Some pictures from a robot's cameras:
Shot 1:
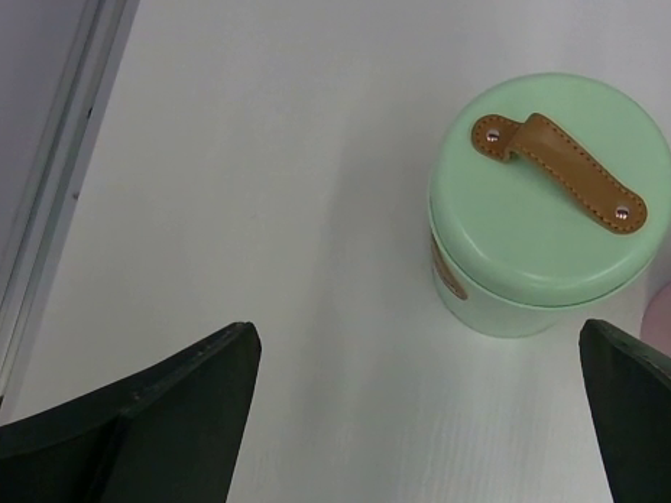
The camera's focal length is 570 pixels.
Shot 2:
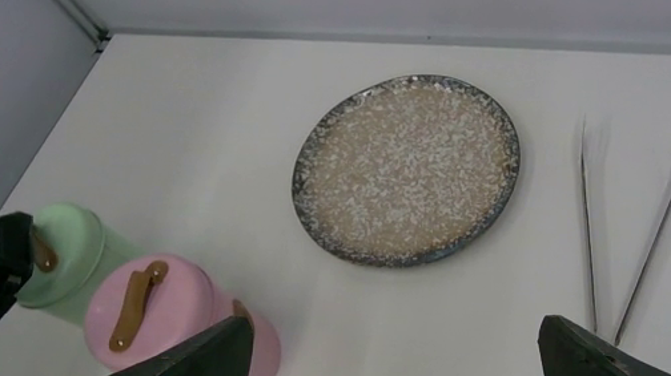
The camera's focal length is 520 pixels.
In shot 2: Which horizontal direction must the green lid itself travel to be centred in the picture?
right
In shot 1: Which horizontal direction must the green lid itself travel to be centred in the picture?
left
